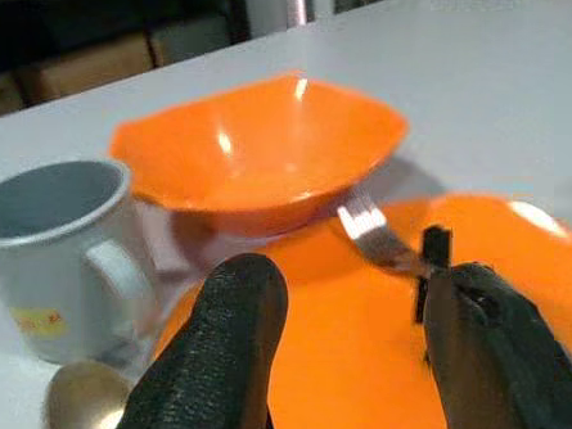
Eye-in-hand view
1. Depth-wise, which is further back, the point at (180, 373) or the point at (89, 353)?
Looking at the point at (180, 373) and the point at (89, 353), the one further back is the point at (89, 353).
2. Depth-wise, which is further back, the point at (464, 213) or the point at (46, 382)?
Looking at the point at (464, 213) and the point at (46, 382), the one further back is the point at (464, 213).
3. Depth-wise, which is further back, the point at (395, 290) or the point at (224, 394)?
Looking at the point at (395, 290) and the point at (224, 394), the one further back is the point at (395, 290).
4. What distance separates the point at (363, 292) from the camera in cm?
The point at (363, 292) sits 27.8 centimeters from the camera.
